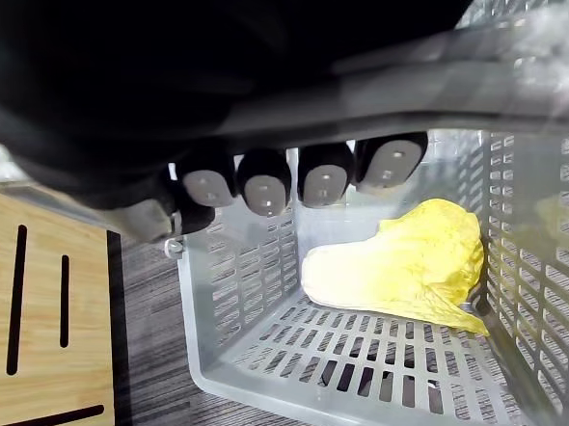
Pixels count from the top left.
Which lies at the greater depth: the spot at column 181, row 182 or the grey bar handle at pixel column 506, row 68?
The spot at column 181, row 182
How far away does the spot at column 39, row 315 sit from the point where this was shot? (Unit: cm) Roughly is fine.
~60 centimetres
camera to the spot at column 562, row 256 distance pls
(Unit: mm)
~167 millimetres
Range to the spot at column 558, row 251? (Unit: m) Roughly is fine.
~0.17 metres
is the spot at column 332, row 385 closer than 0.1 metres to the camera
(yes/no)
No
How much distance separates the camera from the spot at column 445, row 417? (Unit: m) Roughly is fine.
~0.19 metres
